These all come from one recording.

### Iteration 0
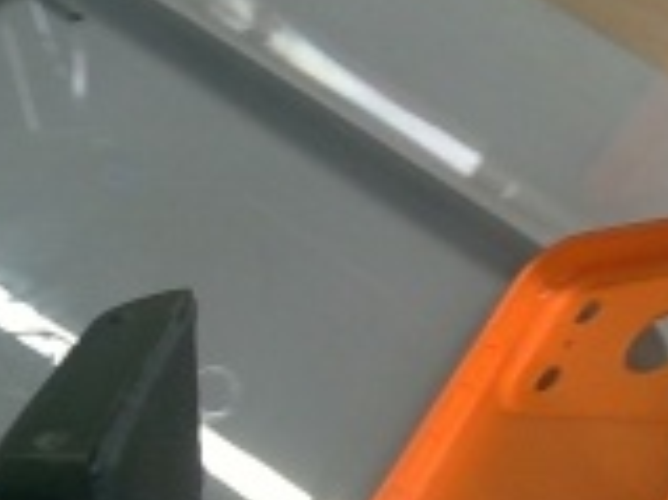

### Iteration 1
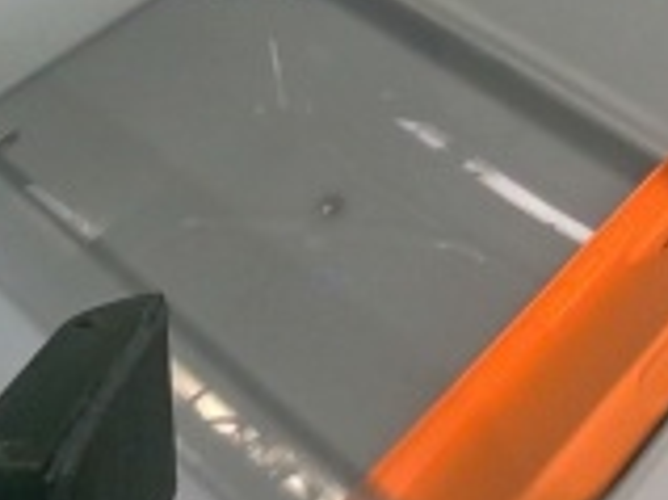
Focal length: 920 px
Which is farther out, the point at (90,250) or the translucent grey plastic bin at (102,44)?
I think the translucent grey plastic bin at (102,44).
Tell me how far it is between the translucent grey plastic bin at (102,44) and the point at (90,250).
roughly 191 mm
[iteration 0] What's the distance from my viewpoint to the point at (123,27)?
Looks like 254 mm.
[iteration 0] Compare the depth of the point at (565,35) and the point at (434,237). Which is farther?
My answer is the point at (565,35).
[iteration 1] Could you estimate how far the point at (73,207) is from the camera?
The point at (73,207) sits about 272 mm away.
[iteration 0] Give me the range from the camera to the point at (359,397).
Around 212 mm.
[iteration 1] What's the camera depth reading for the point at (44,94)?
Maybe 299 mm.
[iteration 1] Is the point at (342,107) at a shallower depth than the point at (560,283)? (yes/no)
No
